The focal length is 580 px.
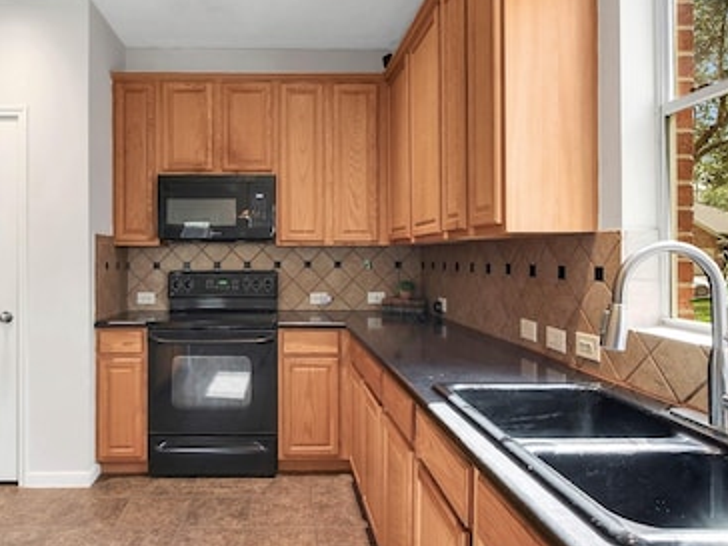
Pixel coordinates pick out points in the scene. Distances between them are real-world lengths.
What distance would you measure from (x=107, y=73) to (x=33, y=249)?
117 centimetres

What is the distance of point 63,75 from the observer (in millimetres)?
3013

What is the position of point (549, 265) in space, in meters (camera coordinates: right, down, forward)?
(0.69, -0.03, 2.27)

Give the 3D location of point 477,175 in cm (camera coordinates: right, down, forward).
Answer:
(39, -35, 209)

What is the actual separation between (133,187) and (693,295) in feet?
10.1

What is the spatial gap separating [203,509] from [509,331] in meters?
1.75

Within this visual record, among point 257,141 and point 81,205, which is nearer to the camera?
point 81,205

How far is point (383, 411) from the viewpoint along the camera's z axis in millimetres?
2264

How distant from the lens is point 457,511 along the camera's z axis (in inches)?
53.1

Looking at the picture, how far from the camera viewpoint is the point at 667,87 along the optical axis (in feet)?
5.89

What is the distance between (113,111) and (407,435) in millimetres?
2819

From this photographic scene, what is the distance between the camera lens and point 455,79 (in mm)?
2334

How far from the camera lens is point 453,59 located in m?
2.34

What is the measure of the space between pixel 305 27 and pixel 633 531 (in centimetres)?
332

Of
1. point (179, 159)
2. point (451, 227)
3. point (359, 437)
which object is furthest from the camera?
point (179, 159)

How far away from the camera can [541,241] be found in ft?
7.64

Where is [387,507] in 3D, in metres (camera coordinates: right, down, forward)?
(0.08, 0.86, 2.18)

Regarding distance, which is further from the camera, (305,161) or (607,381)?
(305,161)

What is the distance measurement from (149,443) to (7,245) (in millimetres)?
1363

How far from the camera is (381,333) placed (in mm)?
2987

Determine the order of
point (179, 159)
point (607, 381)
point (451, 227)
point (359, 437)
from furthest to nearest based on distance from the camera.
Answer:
point (179, 159)
point (359, 437)
point (451, 227)
point (607, 381)

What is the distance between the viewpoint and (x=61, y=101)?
9.92 feet

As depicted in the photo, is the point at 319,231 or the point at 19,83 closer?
the point at 19,83
